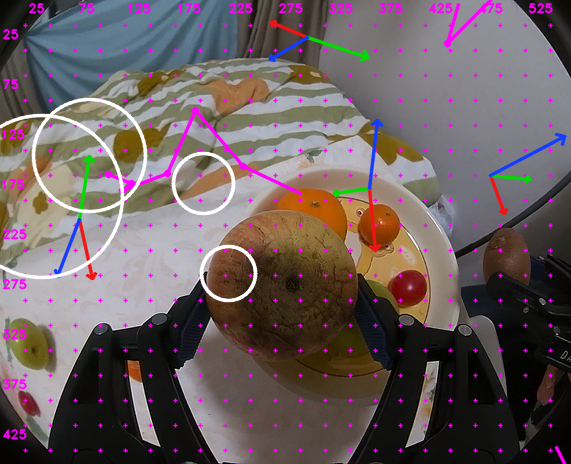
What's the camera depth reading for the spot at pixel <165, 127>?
51.8 cm
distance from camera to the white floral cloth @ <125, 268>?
15.6 cm
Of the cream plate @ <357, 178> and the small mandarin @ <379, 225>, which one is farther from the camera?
the cream plate
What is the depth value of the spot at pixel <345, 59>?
80.7 cm
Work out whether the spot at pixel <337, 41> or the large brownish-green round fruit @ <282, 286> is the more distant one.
the spot at pixel <337, 41>
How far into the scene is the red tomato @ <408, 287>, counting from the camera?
14.6 cm
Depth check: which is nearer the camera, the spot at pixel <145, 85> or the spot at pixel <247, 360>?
the spot at pixel <247, 360>
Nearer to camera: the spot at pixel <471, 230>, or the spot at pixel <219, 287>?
the spot at pixel <219, 287>
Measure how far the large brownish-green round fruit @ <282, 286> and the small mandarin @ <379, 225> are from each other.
12.2 cm
